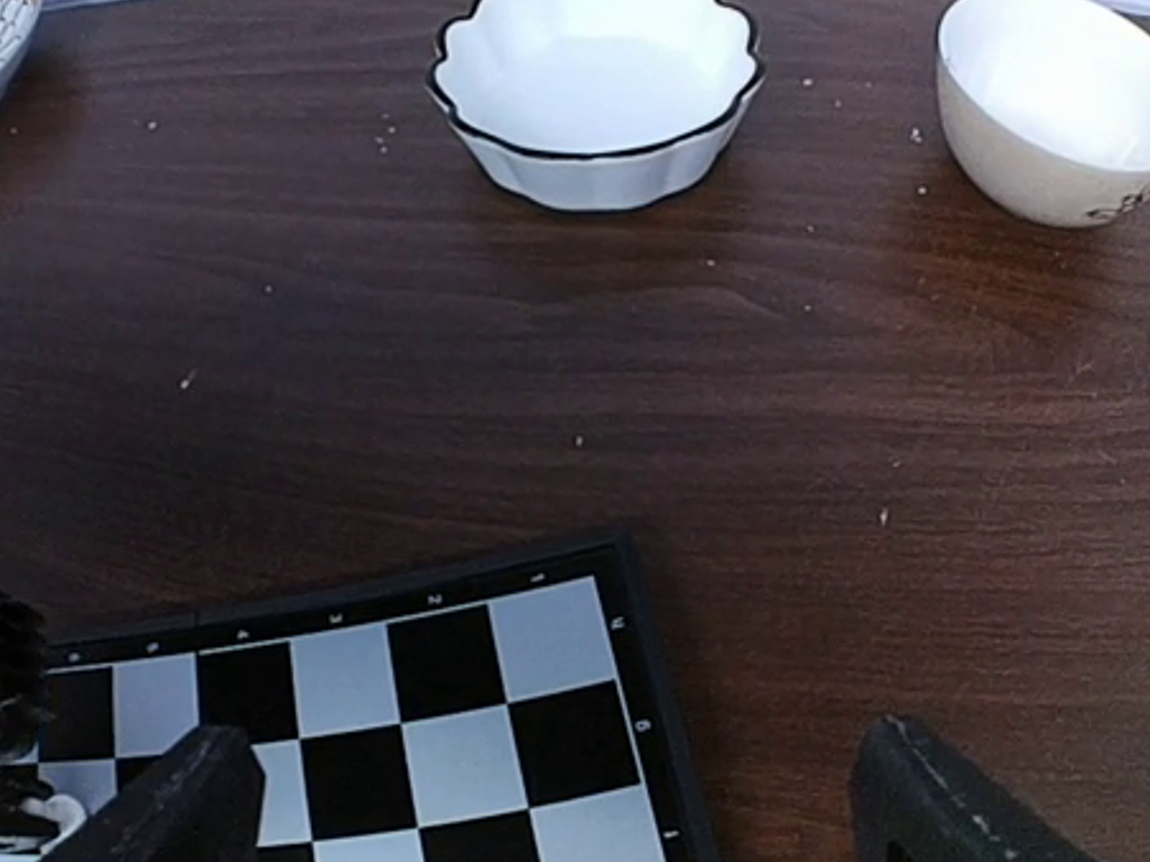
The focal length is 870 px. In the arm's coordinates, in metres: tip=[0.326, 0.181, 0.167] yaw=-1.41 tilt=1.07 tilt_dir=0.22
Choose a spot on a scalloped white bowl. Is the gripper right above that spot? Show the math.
Scalloped white bowl: at (595, 87)
Going straight down, the gripper lands at: (621, 838)
Gap right in the picture ≈ 0.005 m, after correcting for the viewing angle (in raw pixels, the point is left of the landing spot)
Gap up in the picture ≈ 0.308 m
Picture right, in the arm's axes = (cos(yaw), sin(yaw)) = (cos(-1.41), sin(-1.41)) = (0.160, -0.987)
Picture up, in the arm's axes = (-sin(yaw), cos(yaw)) = (0.987, 0.160)
Move = gap right × picture right + gap up × picture up = 0.005 × (0.160, -0.987) + 0.308 × (0.987, 0.160) = (0.305, 0.044) m
Goal = tip + move = (0.326, 0.181) + (0.305, 0.044) = (0.631, 0.225) m
Distance to move = √(0.305² + 0.044²) = 0.308 m
Lined up (within 0.02 m)? 0.308 ≥ 0.02, so no
